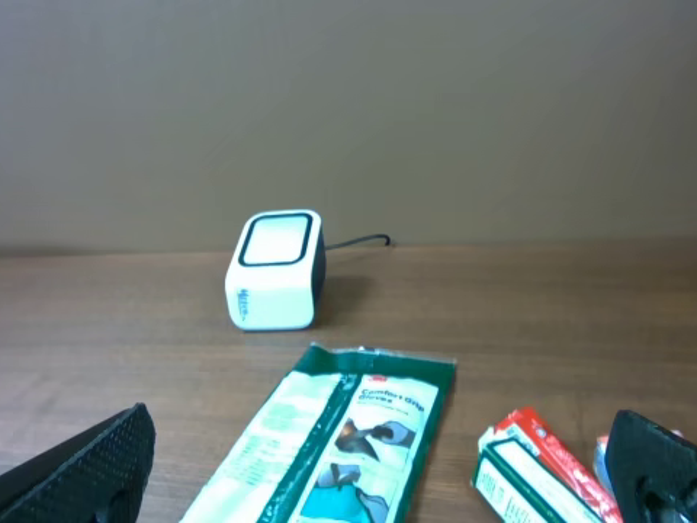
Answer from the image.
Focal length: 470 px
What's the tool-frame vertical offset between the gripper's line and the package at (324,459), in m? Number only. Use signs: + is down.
0.172
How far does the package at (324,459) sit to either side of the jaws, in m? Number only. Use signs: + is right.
-0.037
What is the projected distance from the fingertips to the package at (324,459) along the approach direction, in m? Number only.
0.150
